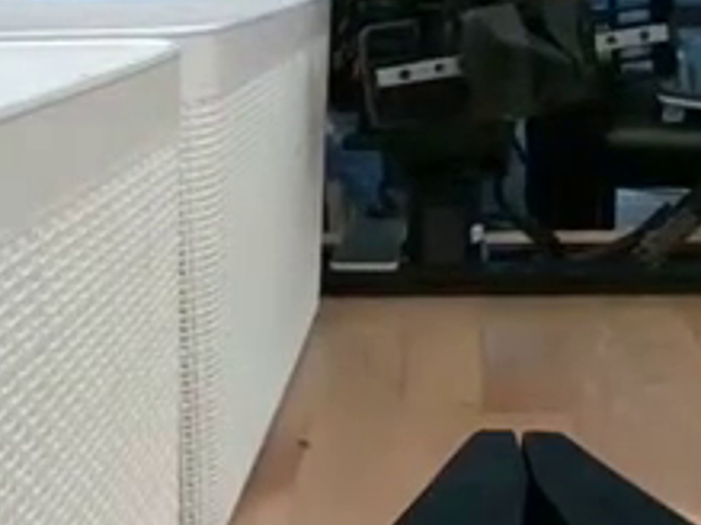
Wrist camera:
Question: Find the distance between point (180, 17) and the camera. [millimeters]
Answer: 736 millimeters

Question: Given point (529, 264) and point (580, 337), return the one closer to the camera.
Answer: point (580, 337)

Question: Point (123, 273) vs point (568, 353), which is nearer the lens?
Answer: point (123, 273)

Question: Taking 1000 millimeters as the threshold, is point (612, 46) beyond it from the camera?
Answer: no

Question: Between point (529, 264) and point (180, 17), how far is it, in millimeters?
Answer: 316 millimeters

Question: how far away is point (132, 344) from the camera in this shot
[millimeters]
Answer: 275 millimeters

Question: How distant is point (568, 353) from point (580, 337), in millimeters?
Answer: 31 millimeters

